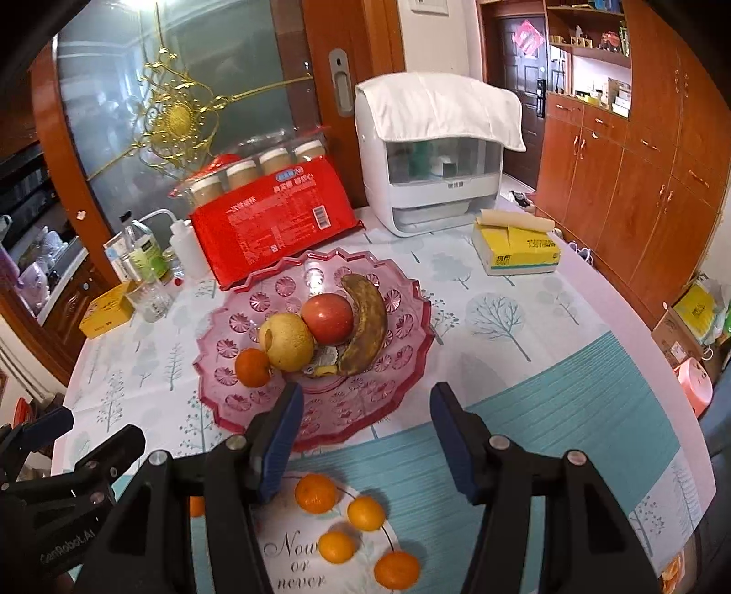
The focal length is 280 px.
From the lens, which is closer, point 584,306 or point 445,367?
point 445,367

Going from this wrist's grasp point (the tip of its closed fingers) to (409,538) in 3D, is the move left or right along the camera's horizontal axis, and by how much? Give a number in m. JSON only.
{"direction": "right", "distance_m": 0.038}

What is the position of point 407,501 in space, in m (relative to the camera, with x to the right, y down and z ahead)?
(0.039, 0.177, 0.220)

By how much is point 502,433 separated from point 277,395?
0.253 m

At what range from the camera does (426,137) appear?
340 mm

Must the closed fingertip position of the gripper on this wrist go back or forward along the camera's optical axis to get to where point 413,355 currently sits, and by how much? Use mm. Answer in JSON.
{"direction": "forward", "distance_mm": 133}

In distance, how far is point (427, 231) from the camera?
0.508 m

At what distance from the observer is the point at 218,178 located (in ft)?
1.269

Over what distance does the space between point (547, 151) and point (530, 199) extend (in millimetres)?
591

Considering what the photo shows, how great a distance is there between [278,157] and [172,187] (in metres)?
0.302

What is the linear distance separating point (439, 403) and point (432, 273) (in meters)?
0.350

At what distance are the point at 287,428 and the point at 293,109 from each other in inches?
24.29

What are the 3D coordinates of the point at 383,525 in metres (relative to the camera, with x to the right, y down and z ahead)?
(0.016, 0.197, 0.206)

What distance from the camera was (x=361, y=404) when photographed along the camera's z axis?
0.856 feet

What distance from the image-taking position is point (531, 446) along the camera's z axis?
234 millimetres

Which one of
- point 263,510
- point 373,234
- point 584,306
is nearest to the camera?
point 263,510

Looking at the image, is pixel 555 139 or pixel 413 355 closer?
pixel 413 355

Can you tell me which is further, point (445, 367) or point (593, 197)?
point (593, 197)

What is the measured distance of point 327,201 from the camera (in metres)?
0.469

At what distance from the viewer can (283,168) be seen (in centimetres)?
42.5

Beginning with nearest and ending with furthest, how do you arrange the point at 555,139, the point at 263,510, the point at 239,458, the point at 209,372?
the point at 239,458
the point at 263,510
the point at 209,372
the point at 555,139

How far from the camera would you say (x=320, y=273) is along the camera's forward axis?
0.389 meters

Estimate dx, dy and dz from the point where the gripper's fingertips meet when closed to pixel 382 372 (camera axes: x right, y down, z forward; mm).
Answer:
(15, 25, 163)

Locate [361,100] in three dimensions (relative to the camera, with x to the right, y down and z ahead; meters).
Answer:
(-0.008, -0.336, 0.344)

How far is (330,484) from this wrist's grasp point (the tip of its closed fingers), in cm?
15.0

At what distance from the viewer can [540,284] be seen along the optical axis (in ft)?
1.270

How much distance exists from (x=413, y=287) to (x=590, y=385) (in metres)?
0.267
